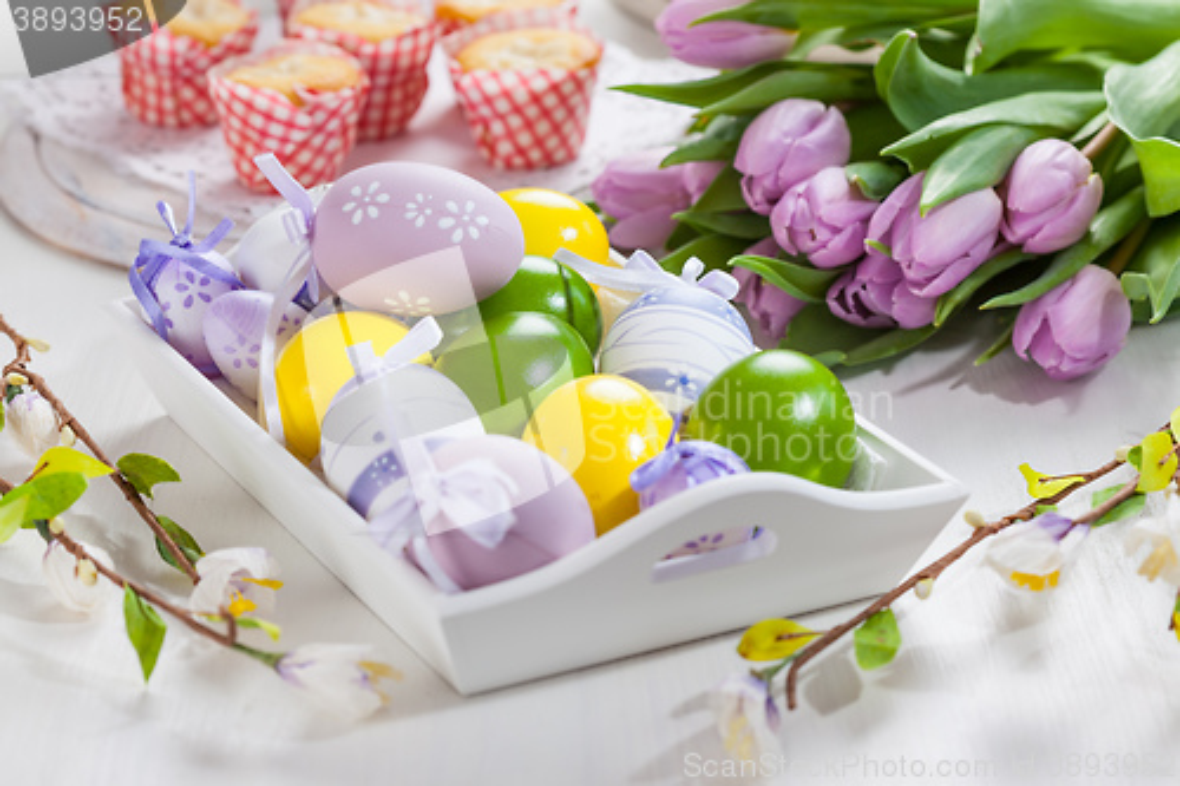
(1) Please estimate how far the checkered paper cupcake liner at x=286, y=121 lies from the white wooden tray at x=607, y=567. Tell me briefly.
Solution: approx 15.5 in
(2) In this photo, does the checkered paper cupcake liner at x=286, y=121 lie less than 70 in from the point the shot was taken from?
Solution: Yes.
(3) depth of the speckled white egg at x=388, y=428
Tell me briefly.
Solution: 26.2 in, roughly.
